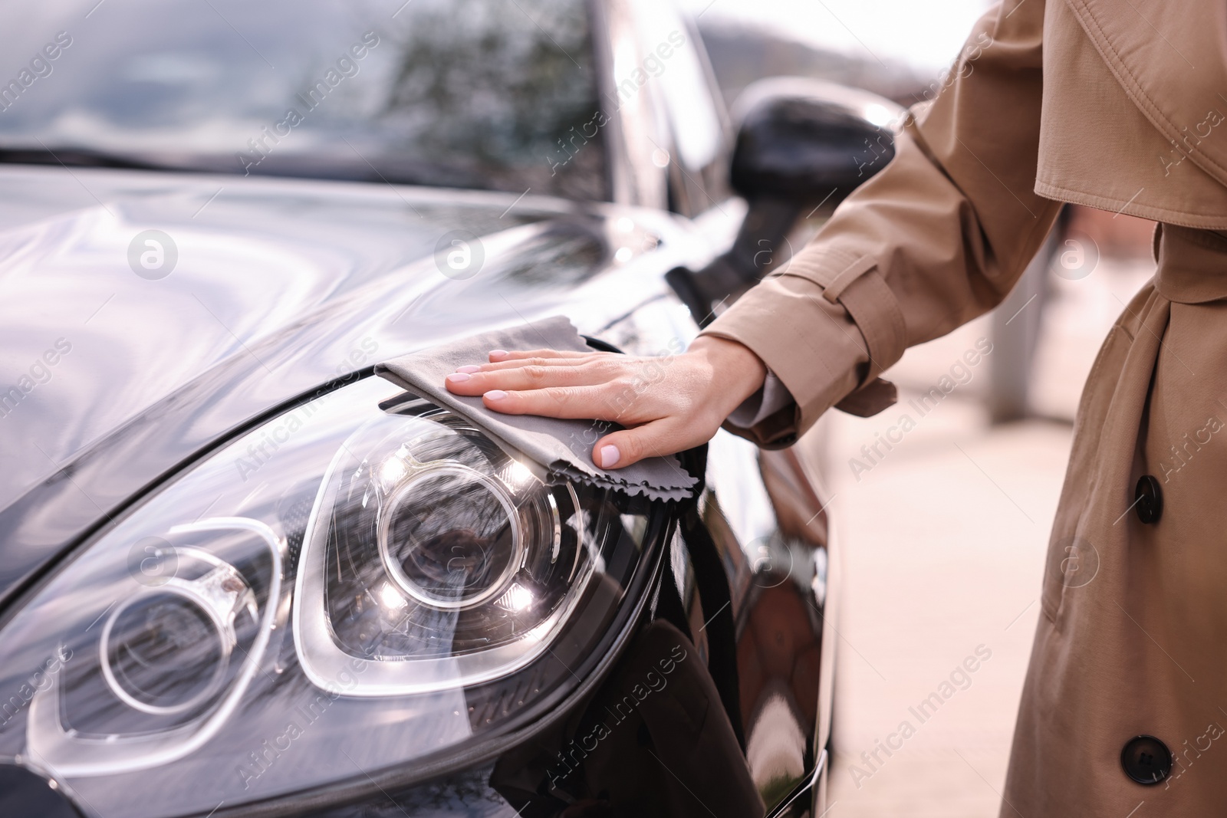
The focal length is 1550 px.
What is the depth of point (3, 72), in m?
1.167
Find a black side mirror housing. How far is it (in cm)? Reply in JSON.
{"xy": [789, 173], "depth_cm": 133.7}
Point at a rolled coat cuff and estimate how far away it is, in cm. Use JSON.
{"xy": [819, 341], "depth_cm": 91.3}
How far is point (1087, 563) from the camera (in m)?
0.856
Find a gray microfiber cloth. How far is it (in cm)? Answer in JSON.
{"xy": [533, 428], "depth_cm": 79.8}
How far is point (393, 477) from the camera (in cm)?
78.0
